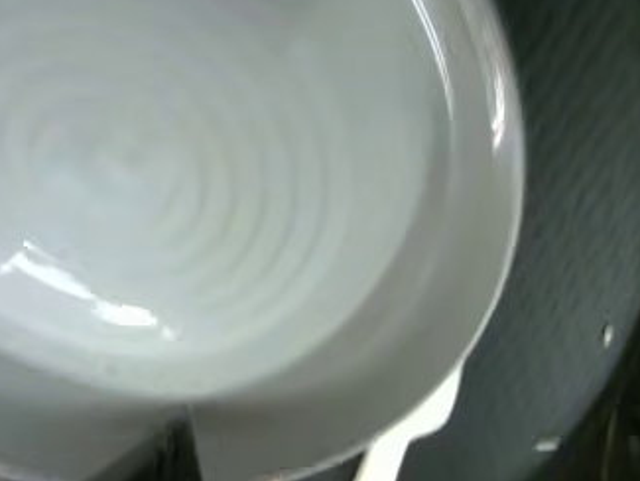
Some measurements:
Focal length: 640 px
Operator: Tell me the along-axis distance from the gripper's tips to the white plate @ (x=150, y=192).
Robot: The white plate @ (x=150, y=192) is 76 millimetres ahead.
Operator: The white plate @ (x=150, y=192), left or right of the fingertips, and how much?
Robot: Looks like 64 millimetres left.
